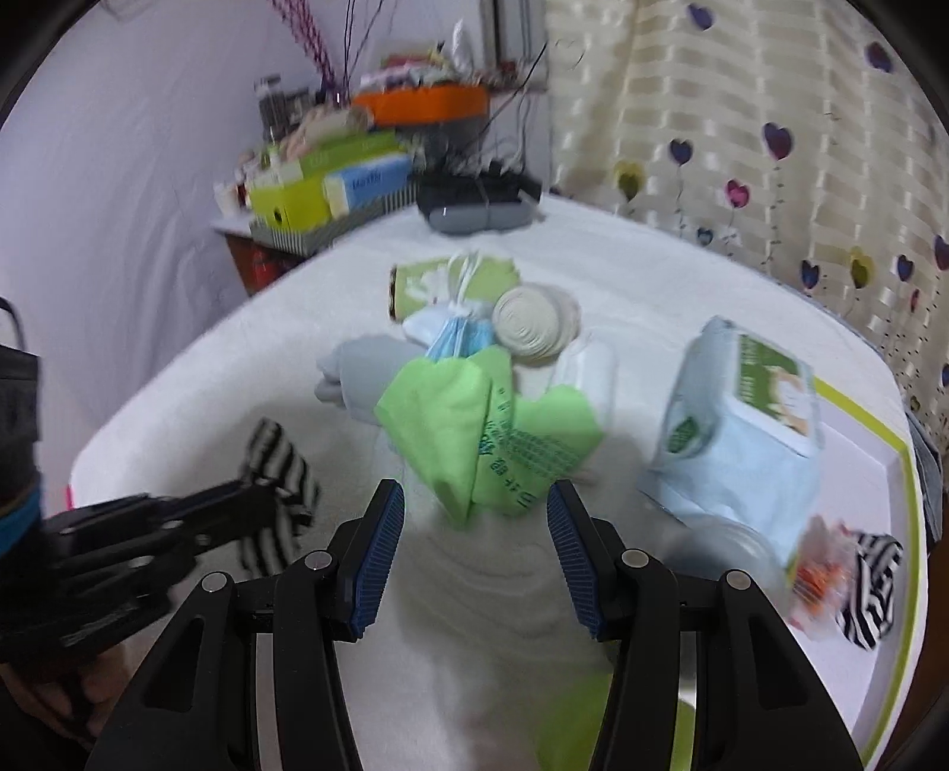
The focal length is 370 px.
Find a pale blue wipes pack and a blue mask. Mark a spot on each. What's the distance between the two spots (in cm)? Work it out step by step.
Pale blue wipes pack: at (741, 427), depth: about 13.3 cm
Blue mask: at (459, 338), depth: about 18.2 cm
Gap across the image: about 13.5 cm
Depth gap = 18.2 - 13.3 = 4.9 cm
Straight-line distance = sqrt(gap across the image^2 + depth gap^2) = sqrt(13.5^2 + 4.9^2) = 14.4 cm
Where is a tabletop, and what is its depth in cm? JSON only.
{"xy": [652, 278], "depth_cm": 33.7}
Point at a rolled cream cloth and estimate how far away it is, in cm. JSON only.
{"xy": [534, 323], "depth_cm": 20.7}
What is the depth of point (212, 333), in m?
0.328
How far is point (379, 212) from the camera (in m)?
0.508
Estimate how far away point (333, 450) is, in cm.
21.9
